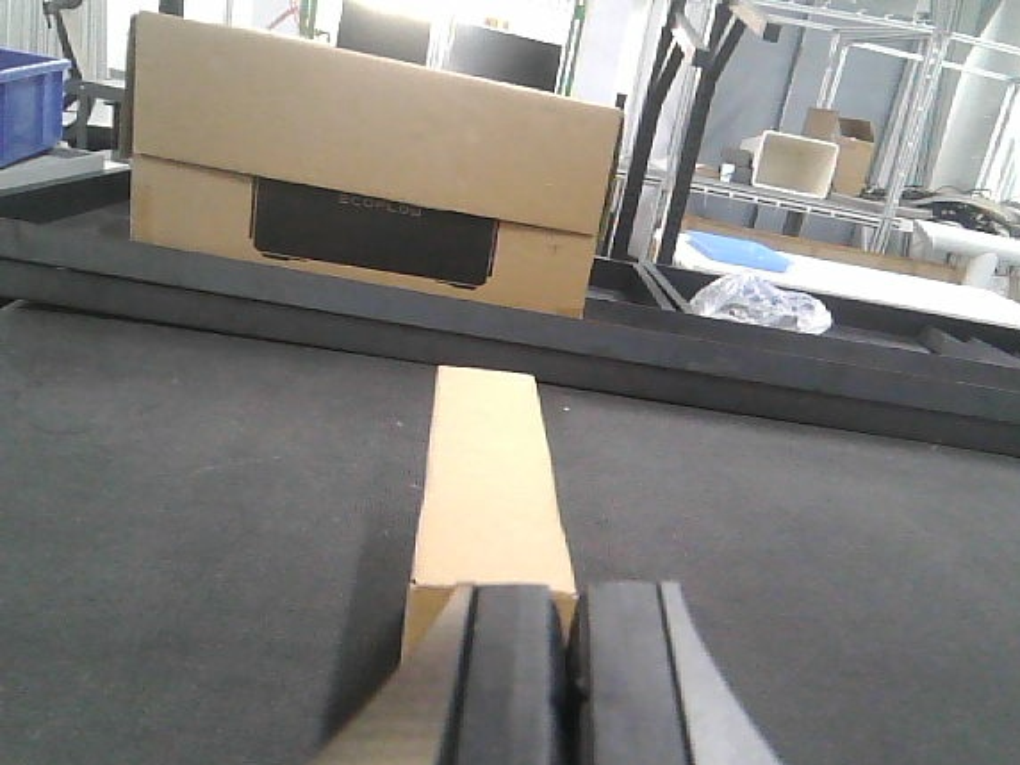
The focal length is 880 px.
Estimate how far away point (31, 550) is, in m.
0.503
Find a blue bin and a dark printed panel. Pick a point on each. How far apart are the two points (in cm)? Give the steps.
Blue bin: pixel (27, 97), depth ≈ 157.2 cm
Dark printed panel: pixel (371, 234), depth ≈ 91.8 cm
Offset across the image ≈ 83.2 cm
Depth offset = 157.2 − 91.8 = 65.4 cm
Distance = √(offset across the image² + depth offset²) = √(83.2² + 65.4²) = 105.8 cm
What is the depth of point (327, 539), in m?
0.573
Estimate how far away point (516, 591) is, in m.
0.114
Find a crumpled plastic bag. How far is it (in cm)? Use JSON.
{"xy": [762, 300], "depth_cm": 178.7}
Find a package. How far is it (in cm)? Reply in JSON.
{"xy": [485, 473], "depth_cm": 36.2}
